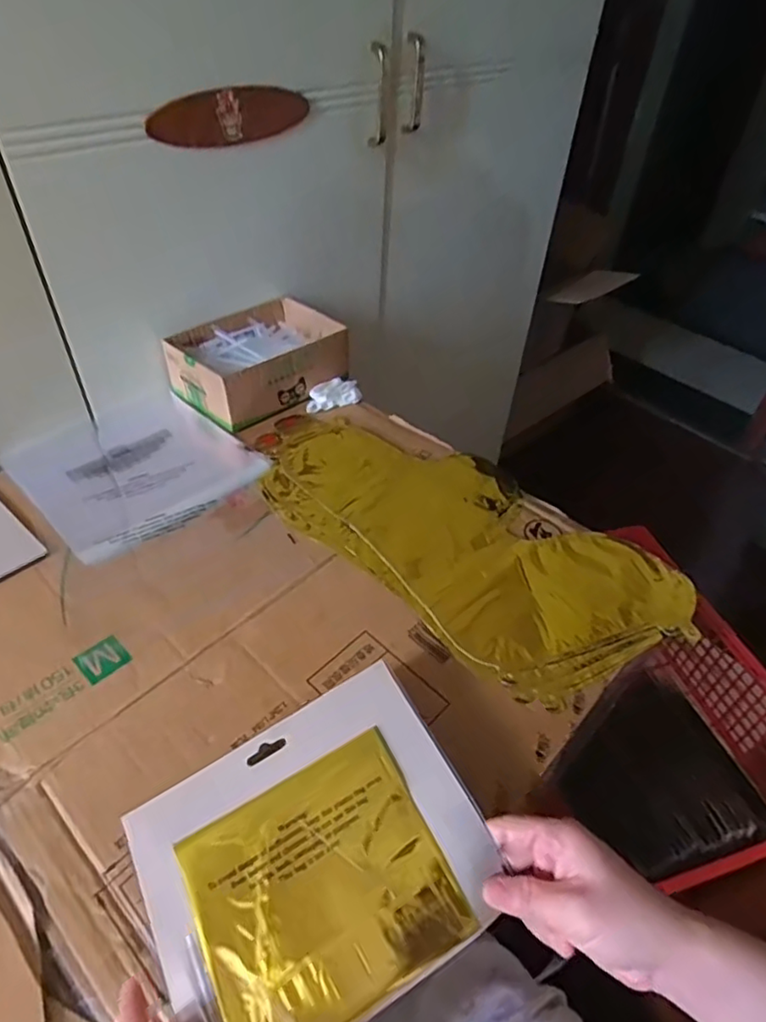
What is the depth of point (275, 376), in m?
0.696
